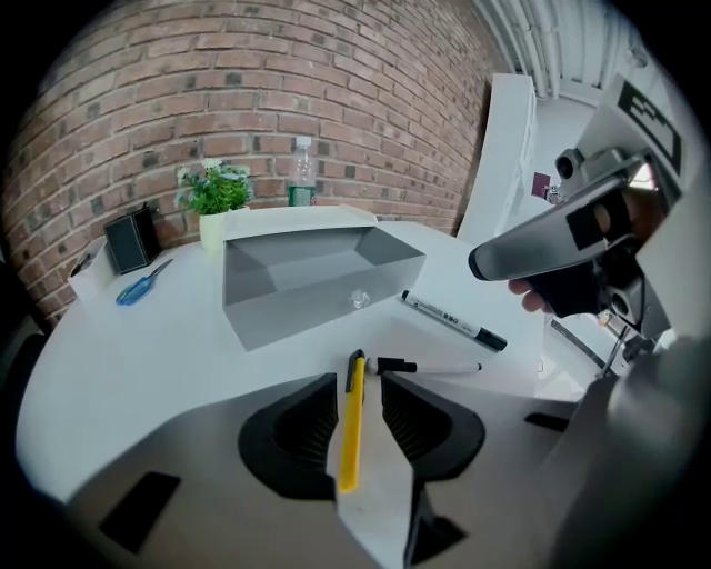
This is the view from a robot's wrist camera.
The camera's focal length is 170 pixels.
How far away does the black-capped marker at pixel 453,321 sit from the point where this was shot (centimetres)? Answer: 18.9 cm
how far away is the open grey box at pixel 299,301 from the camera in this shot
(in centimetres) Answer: 13.8 cm
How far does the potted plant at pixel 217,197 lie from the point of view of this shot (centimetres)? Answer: 24.7 cm
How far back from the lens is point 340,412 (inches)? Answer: 4.2 in
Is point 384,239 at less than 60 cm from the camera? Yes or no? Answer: yes
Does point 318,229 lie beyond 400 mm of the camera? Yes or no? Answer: no
